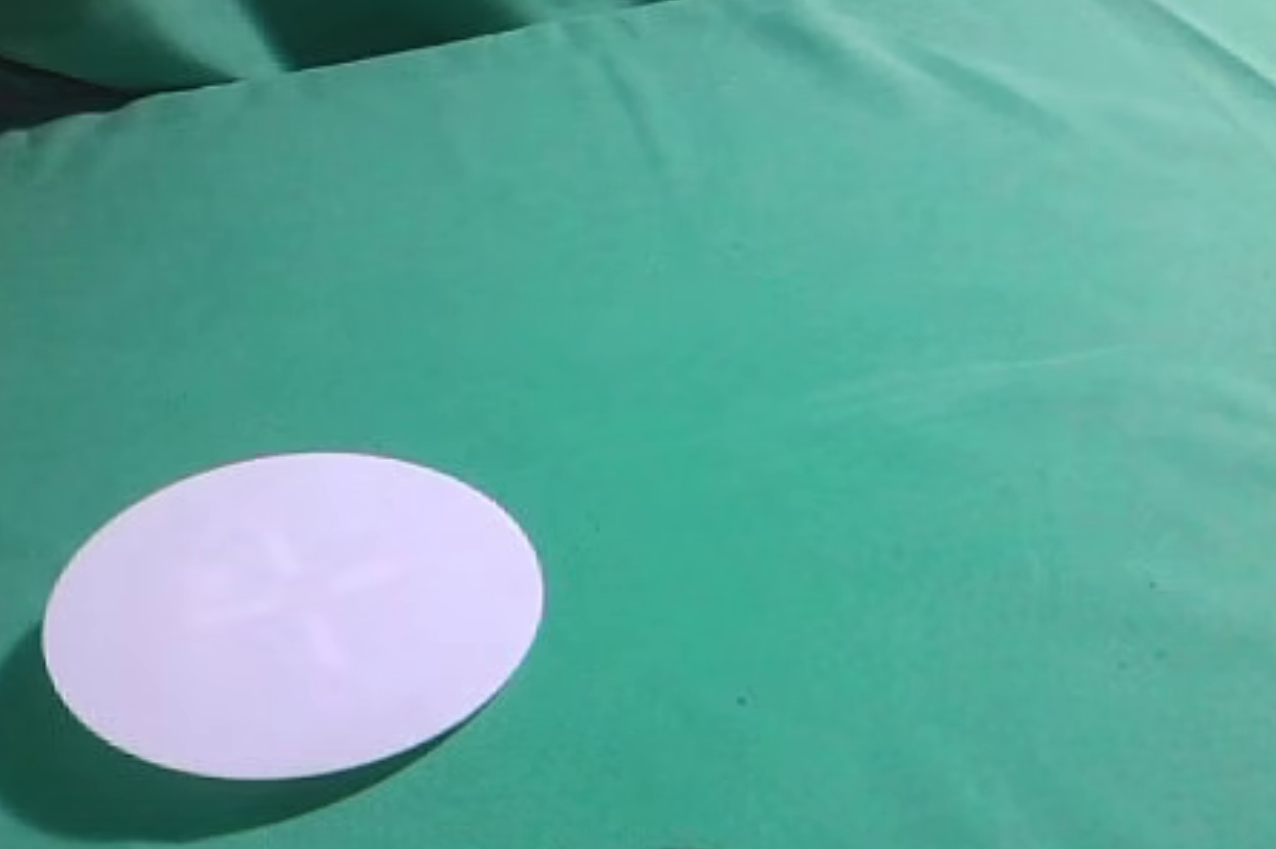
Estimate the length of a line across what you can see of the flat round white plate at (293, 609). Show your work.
Physical size ≈ 11.9 cm
Edges: (44, 616), (540, 616)
Apparent size = 540 − 44 = 496 px
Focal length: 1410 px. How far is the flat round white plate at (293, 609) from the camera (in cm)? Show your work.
Distance from the camera = focal length × physical size ÷ apparent size = 1410 × 11.9 ÷ 496 = 33.8 cm
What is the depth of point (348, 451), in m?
0.408
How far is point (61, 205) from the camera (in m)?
0.564
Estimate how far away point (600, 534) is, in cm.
36.4
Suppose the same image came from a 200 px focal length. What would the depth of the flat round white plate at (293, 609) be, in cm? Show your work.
Distance from the camera = focal length × physical size ÷ apparent size = 200 × 11.9 ÷ 496 = 4.8 cm
